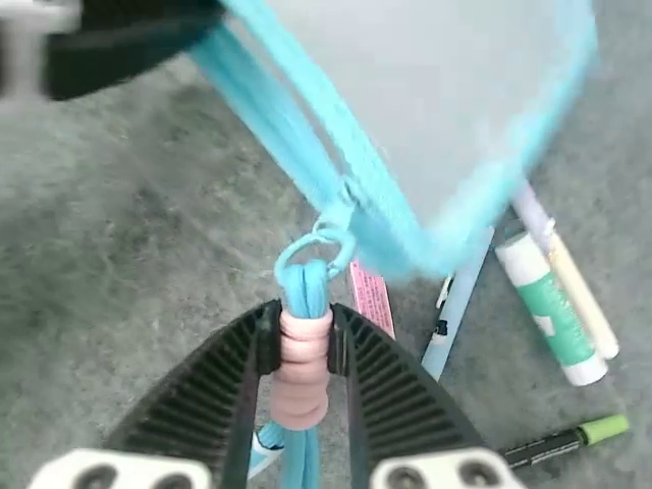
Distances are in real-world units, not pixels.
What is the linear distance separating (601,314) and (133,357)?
0.241 m

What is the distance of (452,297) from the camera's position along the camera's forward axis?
239 mm

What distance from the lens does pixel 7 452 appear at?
8.19 inches

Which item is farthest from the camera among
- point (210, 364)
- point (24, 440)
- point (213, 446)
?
point (24, 440)

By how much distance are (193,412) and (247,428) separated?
0.014 metres

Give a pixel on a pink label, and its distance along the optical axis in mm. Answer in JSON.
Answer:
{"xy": [372, 297], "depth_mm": 220}

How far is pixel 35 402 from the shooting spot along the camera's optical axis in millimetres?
212

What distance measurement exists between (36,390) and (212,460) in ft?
0.590

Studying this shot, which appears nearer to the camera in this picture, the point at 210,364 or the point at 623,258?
the point at 210,364

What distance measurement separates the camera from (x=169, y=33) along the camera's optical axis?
0.134m

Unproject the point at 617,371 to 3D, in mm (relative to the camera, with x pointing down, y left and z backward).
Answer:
(69, -155, -253)

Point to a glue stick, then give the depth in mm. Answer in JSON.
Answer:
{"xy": [545, 321], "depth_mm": 237}

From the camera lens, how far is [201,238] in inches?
8.97

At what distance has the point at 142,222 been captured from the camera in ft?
0.737

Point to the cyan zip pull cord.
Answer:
(303,382)

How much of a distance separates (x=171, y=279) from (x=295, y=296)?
12.0 cm

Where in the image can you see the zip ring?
[318,248]

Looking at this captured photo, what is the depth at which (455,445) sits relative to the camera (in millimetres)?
82

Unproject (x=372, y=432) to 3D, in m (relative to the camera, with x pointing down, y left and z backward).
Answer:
(0.036, -0.007, -0.087)

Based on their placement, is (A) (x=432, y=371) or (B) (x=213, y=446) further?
(A) (x=432, y=371)

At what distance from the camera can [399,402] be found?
95mm
